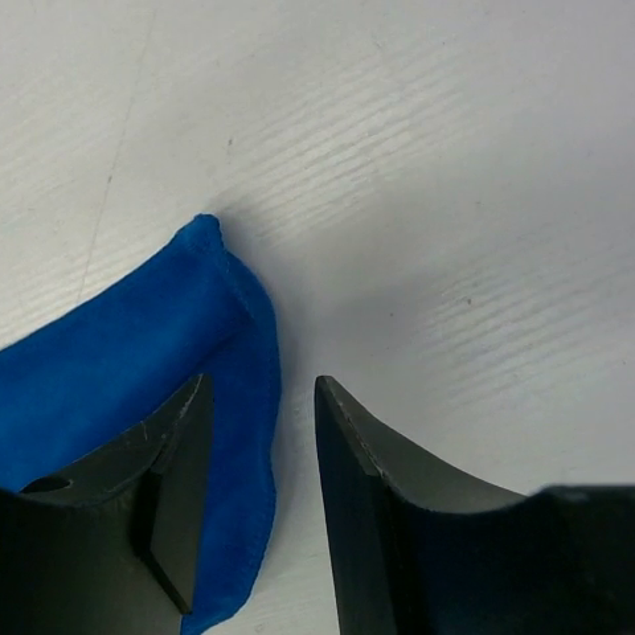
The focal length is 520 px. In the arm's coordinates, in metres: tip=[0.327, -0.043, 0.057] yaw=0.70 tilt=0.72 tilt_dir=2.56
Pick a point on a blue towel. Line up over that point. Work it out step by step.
Blue towel: pixel (58, 393)
Where the gripper would land: (293, 351)
Offset right in the image ~ -0.093 m
Offset up in the image ~ -0.021 m
Image right, in the arm's axes = (cos(yaw), sin(yaw)) = (cos(0.70), sin(0.70)) = (0.765, 0.644)
Image up, in the arm's axes = (-sin(yaw), cos(yaw)) = (-0.644, 0.765)
Move = offset right * image right + offset up * image up = -0.093 * (0.765, 0.644) + (-0.021) * (-0.644, 0.765) = (-0.058, -0.076) m
Goal = tip + move = (0.327, -0.043) + (-0.058, -0.076) = (0.269, -0.119) m
Distance to move = sqrt((-0.058)**2 + (-0.076)**2) = 0.096 m
Lined up to begin with (within 0.02 m)? 0.096 >= 0.02, so no
